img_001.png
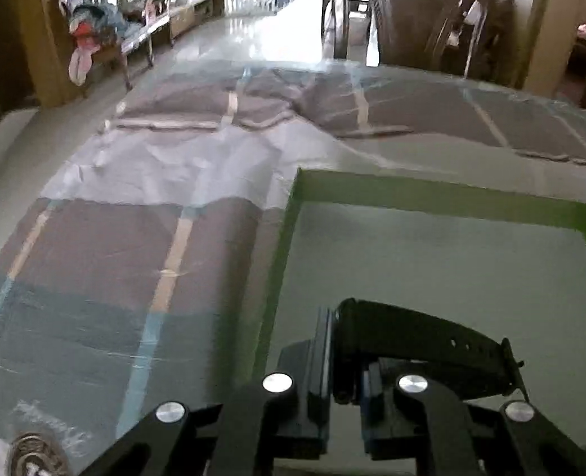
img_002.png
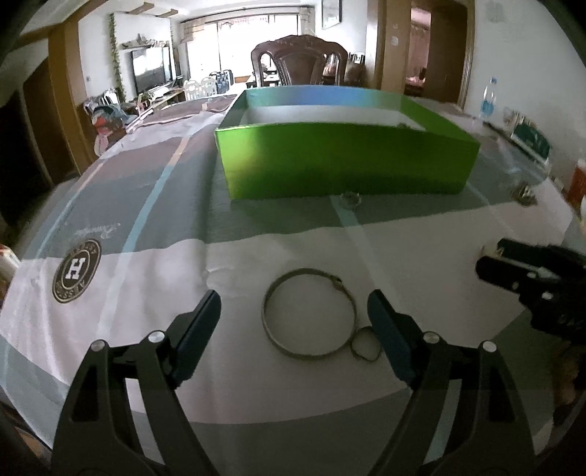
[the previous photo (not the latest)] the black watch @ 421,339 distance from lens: 10.2 cm.
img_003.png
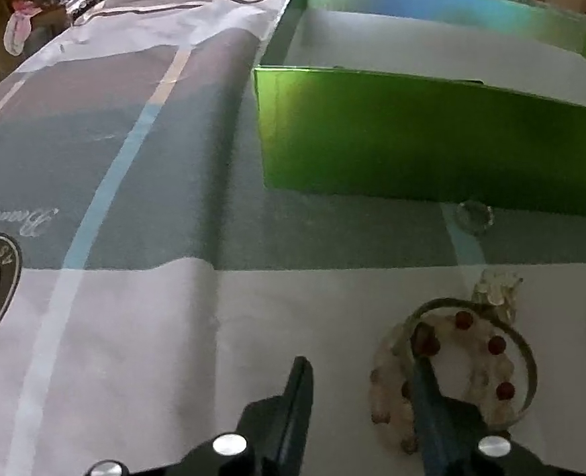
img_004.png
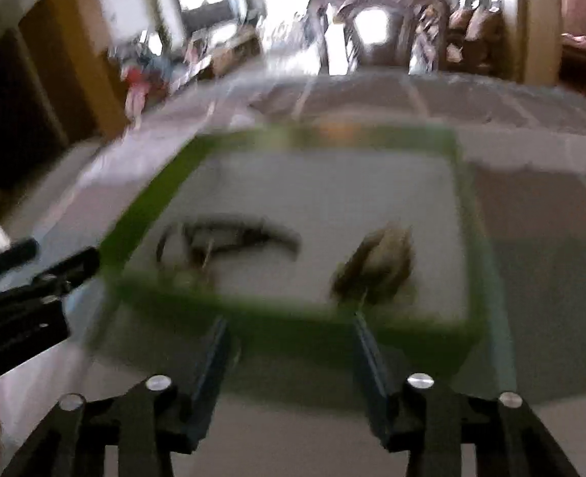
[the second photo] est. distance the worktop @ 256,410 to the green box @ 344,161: 19.5 cm.
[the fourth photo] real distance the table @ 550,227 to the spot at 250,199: 31.7 cm.
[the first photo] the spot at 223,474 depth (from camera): 5.0 cm.
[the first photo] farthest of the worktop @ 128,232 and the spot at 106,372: The worktop @ 128,232.
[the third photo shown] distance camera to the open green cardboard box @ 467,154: 18.8 cm.
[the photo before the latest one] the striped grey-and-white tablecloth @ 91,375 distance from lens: 15.5 cm.
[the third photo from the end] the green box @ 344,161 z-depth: 18.8 cm.
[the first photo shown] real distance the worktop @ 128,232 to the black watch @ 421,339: 30.7 cm.
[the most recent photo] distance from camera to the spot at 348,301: 21.1 cm.
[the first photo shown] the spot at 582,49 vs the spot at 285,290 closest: The spot at 285,290.
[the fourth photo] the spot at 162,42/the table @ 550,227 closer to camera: The table @ 550,227.
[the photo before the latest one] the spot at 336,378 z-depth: 15.2 cm.
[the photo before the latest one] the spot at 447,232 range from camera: 20.1 cm.
